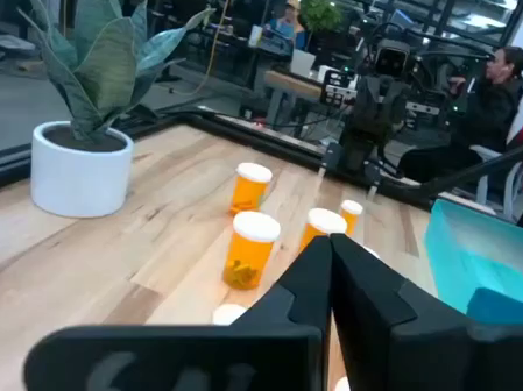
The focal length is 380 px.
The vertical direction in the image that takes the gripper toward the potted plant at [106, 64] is up.
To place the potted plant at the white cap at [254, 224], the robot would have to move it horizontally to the right in the image.
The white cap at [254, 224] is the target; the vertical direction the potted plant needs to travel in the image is down.
